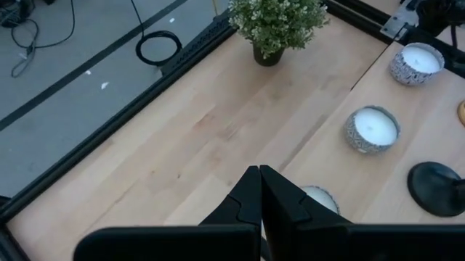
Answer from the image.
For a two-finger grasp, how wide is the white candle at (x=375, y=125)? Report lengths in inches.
2.2 inches
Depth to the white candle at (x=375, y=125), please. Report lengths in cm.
30.2 centimetres
